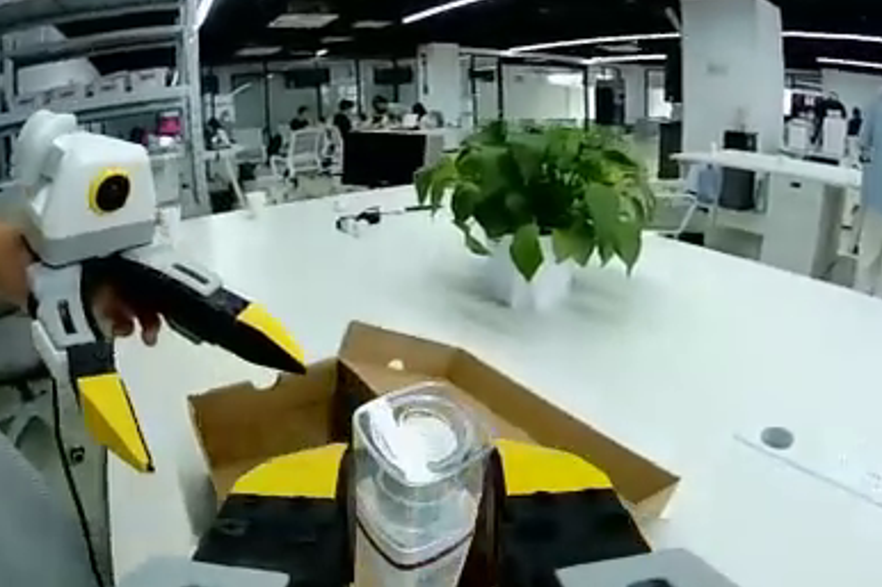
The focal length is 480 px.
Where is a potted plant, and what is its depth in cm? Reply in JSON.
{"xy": [547, 188], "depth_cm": 65.2}
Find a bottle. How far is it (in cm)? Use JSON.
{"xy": [419, 464], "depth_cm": 9.5}
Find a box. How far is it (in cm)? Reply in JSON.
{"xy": [631, 473], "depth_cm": 33.9}
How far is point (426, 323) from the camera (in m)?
0.722
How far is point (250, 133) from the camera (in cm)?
599.8
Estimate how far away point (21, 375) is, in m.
1.140
